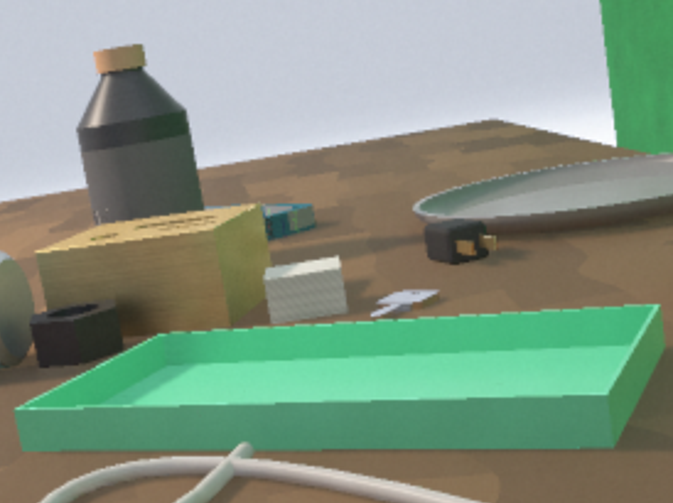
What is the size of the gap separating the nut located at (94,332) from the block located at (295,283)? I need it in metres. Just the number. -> 0.07
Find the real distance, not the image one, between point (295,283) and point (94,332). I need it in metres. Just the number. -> 0.09
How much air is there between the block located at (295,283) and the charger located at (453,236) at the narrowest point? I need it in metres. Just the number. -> 0.07
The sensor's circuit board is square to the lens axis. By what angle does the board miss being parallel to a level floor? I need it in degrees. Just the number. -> 81
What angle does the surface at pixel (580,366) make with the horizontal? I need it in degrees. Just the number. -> 0
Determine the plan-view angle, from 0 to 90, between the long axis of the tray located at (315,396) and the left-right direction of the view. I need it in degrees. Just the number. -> 23
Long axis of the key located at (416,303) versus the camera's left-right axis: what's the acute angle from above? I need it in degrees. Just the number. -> 57
